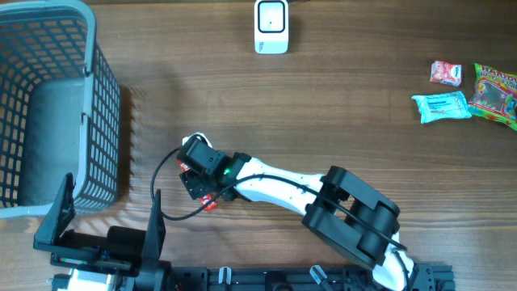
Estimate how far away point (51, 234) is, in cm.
41.5
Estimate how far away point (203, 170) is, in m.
0.703
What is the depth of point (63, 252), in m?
0.419
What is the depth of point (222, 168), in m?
0.694
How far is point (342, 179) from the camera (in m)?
0.482
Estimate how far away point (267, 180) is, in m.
0.571
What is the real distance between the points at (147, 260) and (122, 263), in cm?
28.6
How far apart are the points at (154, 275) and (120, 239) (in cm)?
24.4
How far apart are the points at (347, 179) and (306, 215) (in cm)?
7.1
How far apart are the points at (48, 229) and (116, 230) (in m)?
0.086
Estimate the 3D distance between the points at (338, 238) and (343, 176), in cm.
7.9
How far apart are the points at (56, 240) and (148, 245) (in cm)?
10.5
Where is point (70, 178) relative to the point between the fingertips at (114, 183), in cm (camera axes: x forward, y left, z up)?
-1.4, 4.5, 0.8
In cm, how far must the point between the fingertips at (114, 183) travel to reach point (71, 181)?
4.8
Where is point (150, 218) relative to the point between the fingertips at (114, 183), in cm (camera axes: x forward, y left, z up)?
0.0, -4.4, -4.1
